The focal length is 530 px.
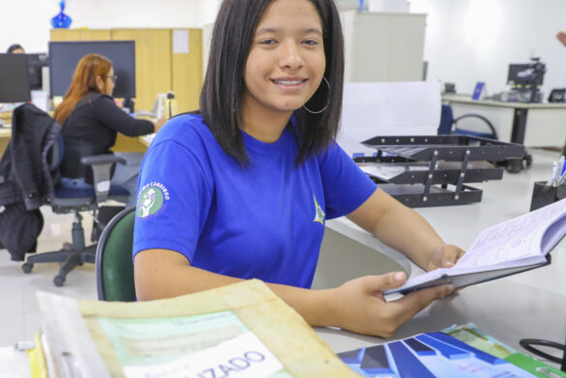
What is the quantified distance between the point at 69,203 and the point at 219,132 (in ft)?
7.01

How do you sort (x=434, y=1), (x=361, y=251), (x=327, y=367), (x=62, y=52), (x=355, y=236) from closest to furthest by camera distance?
(x=327, y=367), (x=355, y=236), (x=361, y=251), (x=62, y=52), (x=434, y=1)

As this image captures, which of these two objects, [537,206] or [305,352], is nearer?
[305,352]

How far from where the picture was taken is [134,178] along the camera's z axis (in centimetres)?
304

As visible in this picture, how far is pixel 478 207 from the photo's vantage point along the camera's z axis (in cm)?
162

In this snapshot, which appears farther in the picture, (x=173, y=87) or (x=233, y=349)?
(x=173, y=87)

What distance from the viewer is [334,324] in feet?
2.58

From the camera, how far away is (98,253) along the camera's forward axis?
100 centimetres

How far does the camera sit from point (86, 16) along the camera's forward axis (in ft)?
29.9

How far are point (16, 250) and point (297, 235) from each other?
7.48 feet

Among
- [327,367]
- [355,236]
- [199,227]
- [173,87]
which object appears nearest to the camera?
[327,367]

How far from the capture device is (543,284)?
105cm

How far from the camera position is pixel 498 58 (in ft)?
29.0

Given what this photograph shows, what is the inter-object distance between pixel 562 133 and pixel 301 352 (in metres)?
6.53

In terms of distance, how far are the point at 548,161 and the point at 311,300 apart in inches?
274

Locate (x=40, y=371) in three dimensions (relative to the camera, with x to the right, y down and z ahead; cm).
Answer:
(-16, 12, 35)

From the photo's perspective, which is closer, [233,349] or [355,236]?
[233,349]

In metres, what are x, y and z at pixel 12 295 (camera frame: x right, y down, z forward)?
(-1.37, 0.54, 2.62)

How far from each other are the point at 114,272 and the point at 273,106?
0.44 m

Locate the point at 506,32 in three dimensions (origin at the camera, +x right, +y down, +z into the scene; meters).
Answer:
(3.59, -2.52, 8.67)

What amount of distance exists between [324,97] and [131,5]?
29.9 feet

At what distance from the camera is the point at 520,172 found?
5.90 meters

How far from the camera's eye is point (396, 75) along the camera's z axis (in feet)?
13.8
